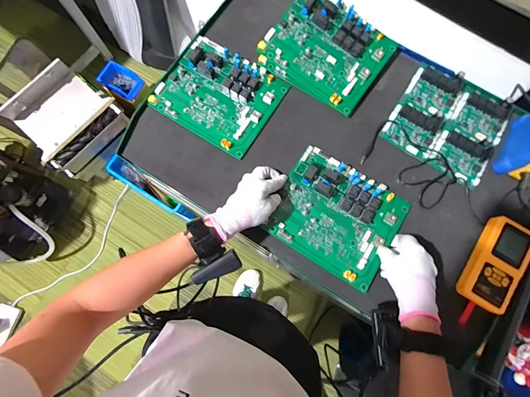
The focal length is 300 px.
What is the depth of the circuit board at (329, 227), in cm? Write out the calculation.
Edges: (283, 188), (389, 244)
True size ~ 19.7 cm
Size in the image = sqrt((389 - 283)**2 + (244 - 188)**2) = 120 px
Depth = focal length * true size / size in the image = 300 * 19.7 / 120 = 49.2 cm
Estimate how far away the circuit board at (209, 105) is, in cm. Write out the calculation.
Edges: (172, 67), (265, 124)
True size ~ 20.1 cm
Size in the image = sqrt((265 - 172)**2 + (124 - 67)**2) = 109 px
Depth = focal length * true size / size in the image = 300 * 20.1 / 109 = 55.3 cm
